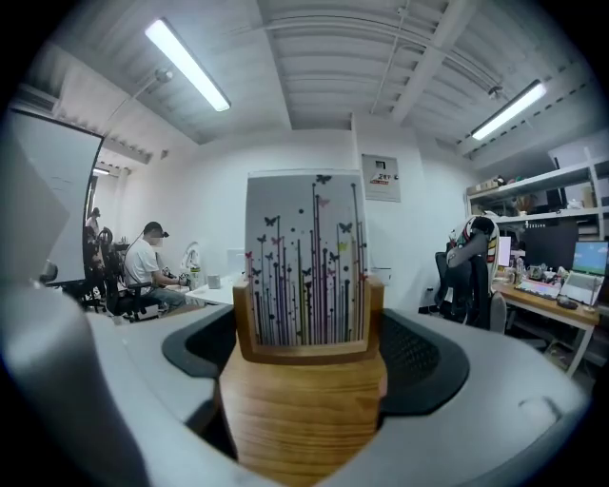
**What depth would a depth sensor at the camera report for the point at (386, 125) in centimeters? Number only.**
157.0

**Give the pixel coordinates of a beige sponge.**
No beige sponge visible

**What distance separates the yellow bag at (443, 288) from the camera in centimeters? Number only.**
Not in the image

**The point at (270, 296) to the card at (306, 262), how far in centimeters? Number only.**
3.5

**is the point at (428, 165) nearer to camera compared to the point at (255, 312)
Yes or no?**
No

